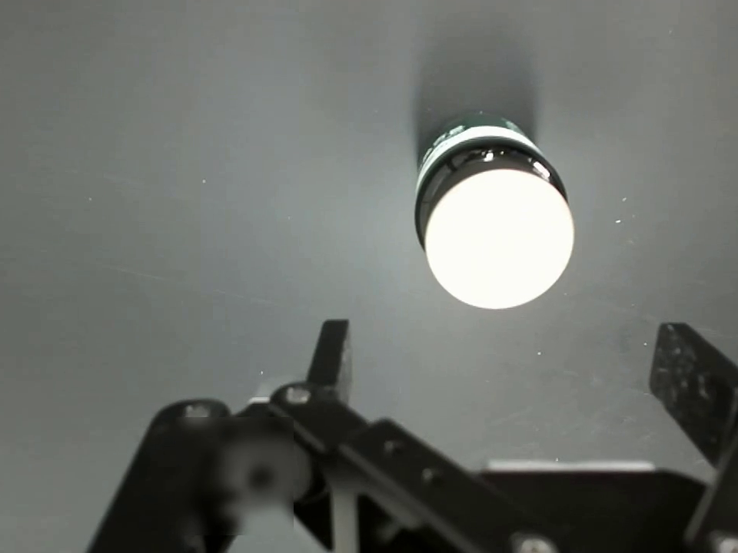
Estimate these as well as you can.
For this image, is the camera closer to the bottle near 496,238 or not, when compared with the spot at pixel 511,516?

no

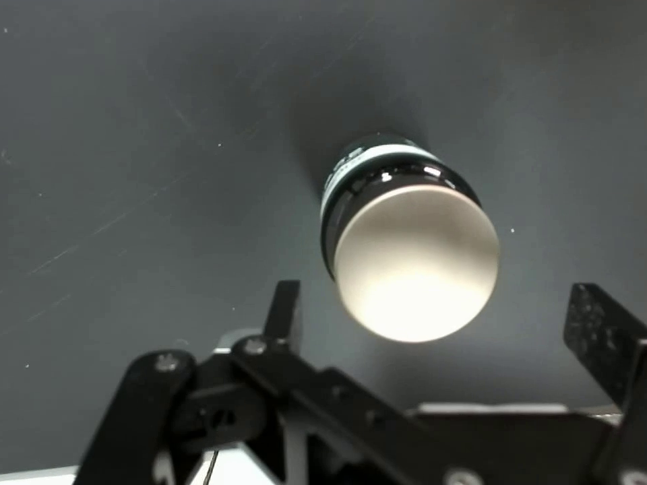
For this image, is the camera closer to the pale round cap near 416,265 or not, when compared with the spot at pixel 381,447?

no

